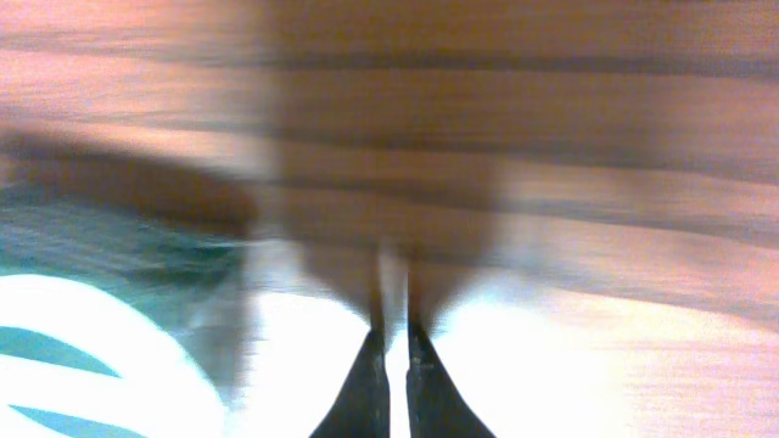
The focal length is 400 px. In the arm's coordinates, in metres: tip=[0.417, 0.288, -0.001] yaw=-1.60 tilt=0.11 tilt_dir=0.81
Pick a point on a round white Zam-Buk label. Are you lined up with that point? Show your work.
Round white Zam-Buk label: pixel (158, 402)
Spot straight below the gripper: (386, 349)
Gap right in the image ≈ -0.067 m
Gap up in the image ≈ -0.024 m
Image right, in the arm's axes = (cos(yaw), sin(yaw)) = (cos(-1.60), sin(-1.60)) = (-0.029, -1.000)
Image up, in the arm's axes = (-sin(yaw), cos(yaw)) = (1.000, -0.029)
Move = gap right × image right + gap up × image up = -0.067 × (-0.029, -1.000) + (-0.024) × (1.000, -0.029) = (-0.022, 0.068) m
Goal = tip + move = (0.417, 0.288) + (-0.022, 0.068) = (0.395, 0.356) m
Length of the move = √((-0.022)² + 0.068²) = 0.071 m
Lined up (within 0.02 m)? 0.071 ≥ 0.02, so no
